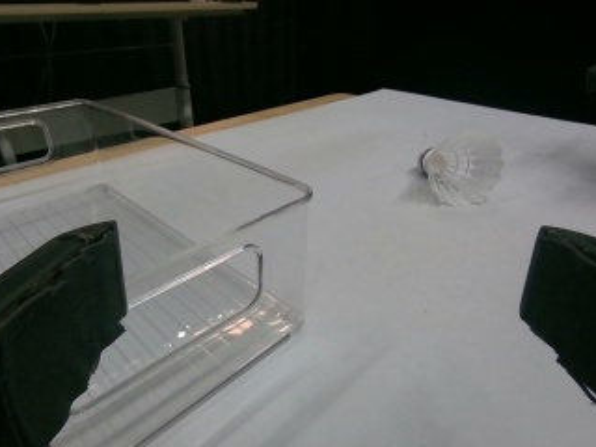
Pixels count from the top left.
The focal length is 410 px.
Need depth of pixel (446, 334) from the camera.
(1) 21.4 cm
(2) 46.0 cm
1
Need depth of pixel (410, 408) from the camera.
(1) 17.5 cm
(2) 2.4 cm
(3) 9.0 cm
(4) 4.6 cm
1
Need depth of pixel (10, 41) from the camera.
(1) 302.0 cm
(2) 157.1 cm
2
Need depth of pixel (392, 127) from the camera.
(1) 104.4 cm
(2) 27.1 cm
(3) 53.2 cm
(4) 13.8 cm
3
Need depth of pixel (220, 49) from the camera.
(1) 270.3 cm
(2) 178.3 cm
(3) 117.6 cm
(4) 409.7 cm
2
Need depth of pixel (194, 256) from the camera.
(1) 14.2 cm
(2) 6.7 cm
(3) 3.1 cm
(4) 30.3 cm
1
